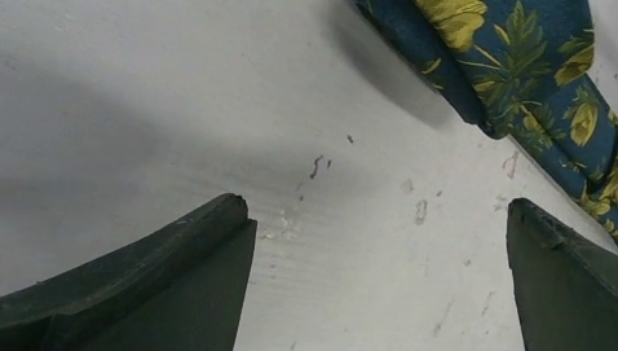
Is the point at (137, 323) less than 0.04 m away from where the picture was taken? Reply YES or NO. NO
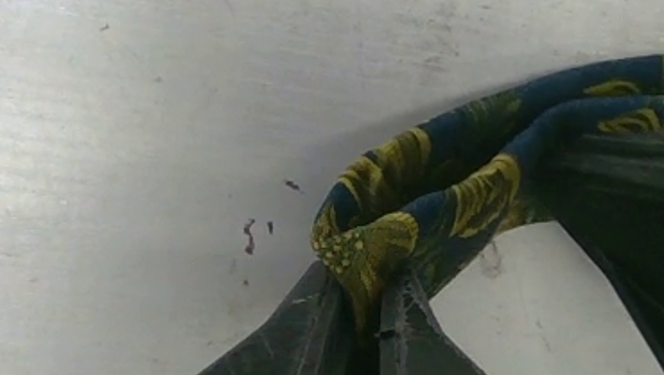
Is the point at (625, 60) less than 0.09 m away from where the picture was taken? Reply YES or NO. NO
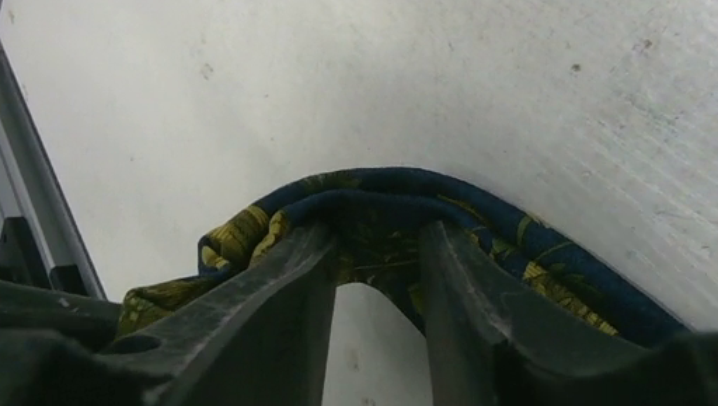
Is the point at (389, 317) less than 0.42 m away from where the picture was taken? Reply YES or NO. YES
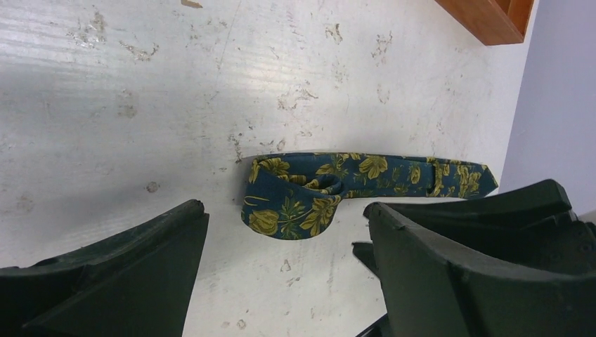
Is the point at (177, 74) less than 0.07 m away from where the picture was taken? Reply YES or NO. NO
